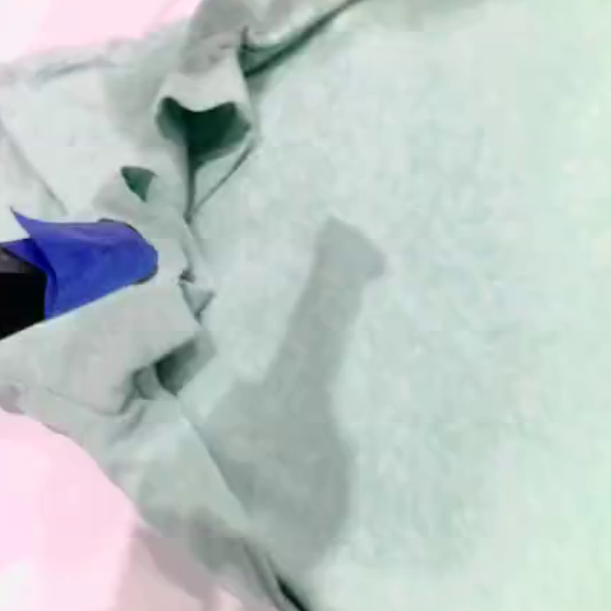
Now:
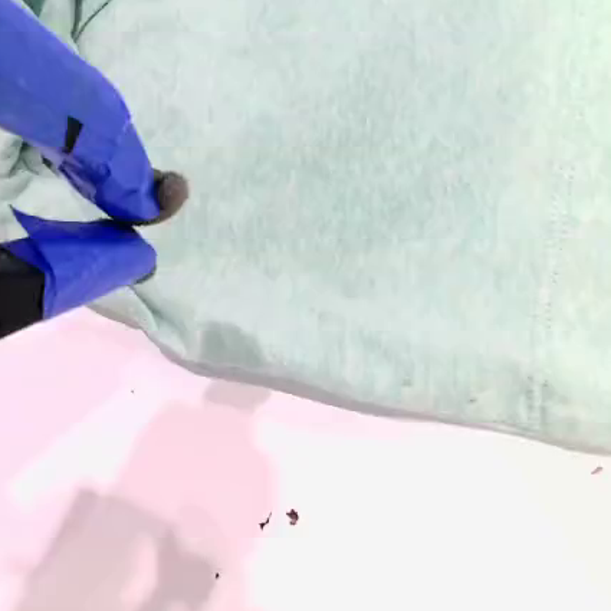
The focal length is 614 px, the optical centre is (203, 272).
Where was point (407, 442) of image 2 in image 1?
out of view
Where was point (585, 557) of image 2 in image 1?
out of view
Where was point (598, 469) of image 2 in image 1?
out of view
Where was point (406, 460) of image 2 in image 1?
out of view
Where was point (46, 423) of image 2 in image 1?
out of view
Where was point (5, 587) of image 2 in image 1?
out of view
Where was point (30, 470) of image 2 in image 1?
out of view
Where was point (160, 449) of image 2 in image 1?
out of view
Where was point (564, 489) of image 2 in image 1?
out of view
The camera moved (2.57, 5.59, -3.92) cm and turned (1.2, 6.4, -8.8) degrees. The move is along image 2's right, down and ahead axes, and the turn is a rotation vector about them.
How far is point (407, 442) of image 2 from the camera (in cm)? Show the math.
Match in image 1: out of view, so can't triangulate
Estimated depth ≈ 12.6 cm
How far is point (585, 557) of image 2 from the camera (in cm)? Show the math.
Match in image 1: out of view, so can't triangulate
Estimated depth ≈ 10.8 cm
